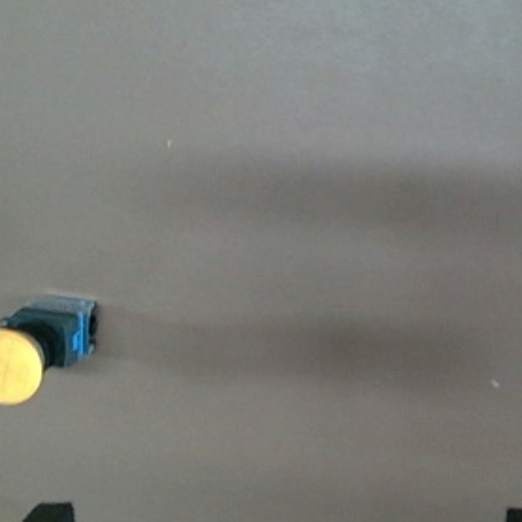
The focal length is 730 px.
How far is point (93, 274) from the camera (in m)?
0.42
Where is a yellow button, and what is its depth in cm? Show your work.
Location: (4, 360)
Edges: (3, 328), (3, 404)
Size in pixels = 404 - 328 = 76 px
Real size ~ 3.8 cm
Depth = focal length * real size / size in pixels = 730 * 3.8 / 76 = 36.5 cm
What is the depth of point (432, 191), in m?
0.40
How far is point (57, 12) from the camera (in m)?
0.39
